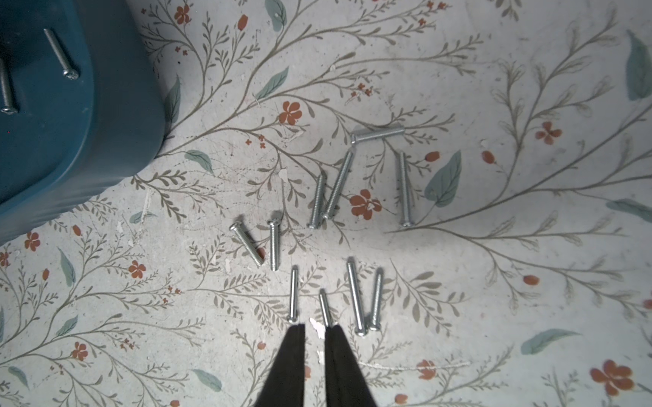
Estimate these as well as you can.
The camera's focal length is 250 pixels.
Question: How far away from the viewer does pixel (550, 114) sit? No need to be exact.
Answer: Its depth is about 15 centimetres.

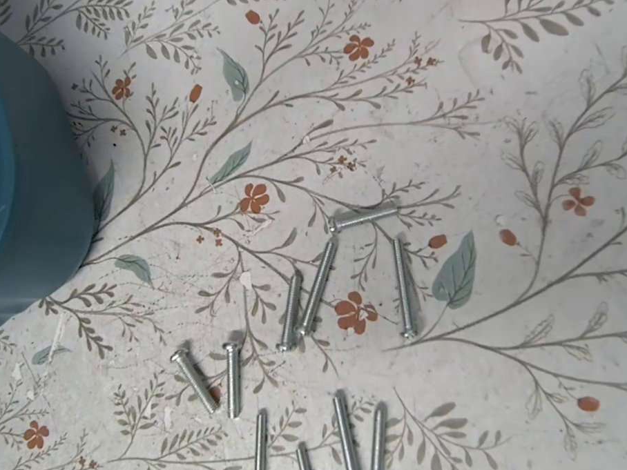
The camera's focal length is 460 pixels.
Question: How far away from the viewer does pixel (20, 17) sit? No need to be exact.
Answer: Its depth is about 32 centimetres.

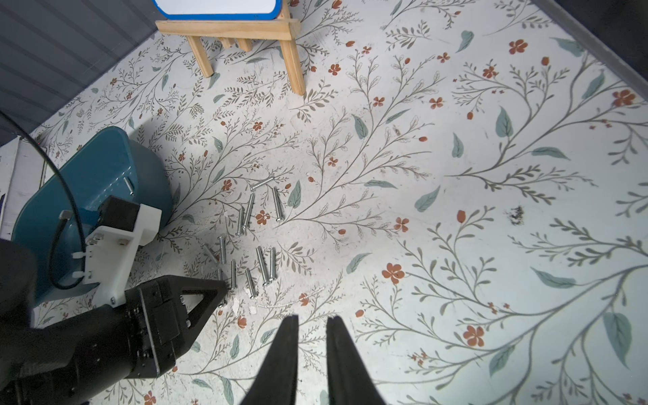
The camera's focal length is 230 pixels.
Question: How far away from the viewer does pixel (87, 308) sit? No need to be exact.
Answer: Its depth is about 35 centimetres.

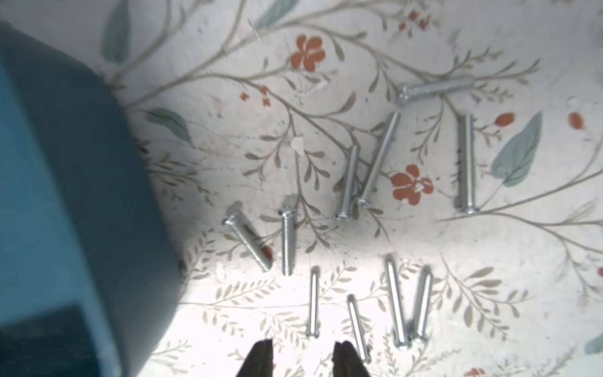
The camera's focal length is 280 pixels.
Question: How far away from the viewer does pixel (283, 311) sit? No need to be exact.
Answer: Its depth is about 15 centimetres.

